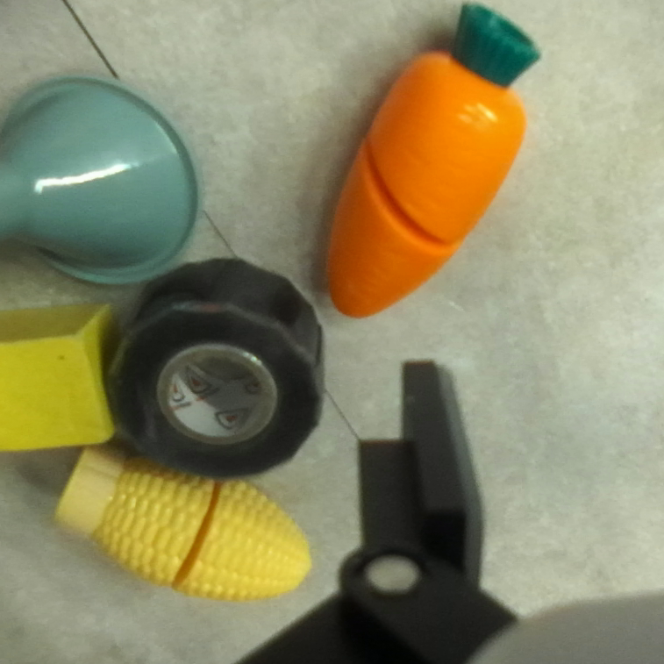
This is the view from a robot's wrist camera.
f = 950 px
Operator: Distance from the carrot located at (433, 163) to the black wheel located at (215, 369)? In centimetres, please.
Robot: It comes to 7.8 centimetres.
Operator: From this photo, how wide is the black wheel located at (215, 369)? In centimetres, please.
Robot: About 5.4 centimetres, judging by the image.
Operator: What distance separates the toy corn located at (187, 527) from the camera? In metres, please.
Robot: 0.267 metres, roughly.
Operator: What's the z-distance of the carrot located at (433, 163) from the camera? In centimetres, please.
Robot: About 21.4 centimetres from the camera.
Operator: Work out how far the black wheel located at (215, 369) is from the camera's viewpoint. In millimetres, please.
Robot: It's 244 millimetres away.
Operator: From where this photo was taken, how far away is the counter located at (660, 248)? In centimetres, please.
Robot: I'd say 26.1 centimetres.
